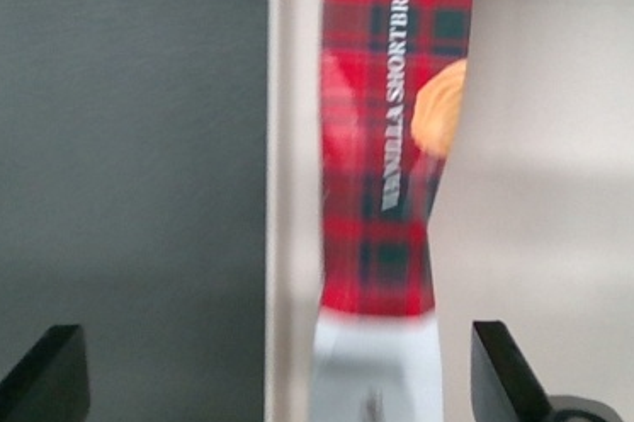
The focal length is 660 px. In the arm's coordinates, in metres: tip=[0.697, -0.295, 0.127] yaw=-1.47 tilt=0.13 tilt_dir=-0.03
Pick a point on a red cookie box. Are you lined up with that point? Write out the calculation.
Red cookie box: at (395, 123)
Going straight down, the gripper lands at: (288, 229)
Gap right in the image ~ 0.032 m
Gap up in the image ~ 0.050 m
Image right, in the arm's axes = (cos(yaw), sin(yaw)) = (cos(-1.47), sin(-1.47)) = (0.101, -0.995)
Image up, in the arm's axes = (-sin(yaw), cos(yaw)) = (0.995, 0.101)
Move = gap right * image right + gap up * image up = 0.032 * (0.101, -0.995) + 0.050 * (0.995, 0.101) = (0.053, -0.027) m
New position = tip + move = (0.697, -0.295) + (0.053, -0.027) = (0.750, -0.322) m
Length of the move = sqrt(0.053**2 + (-0.027)**2) = 0.059 m
Lined up (within 0.02 m)? 0.059 >= 0.02, so no
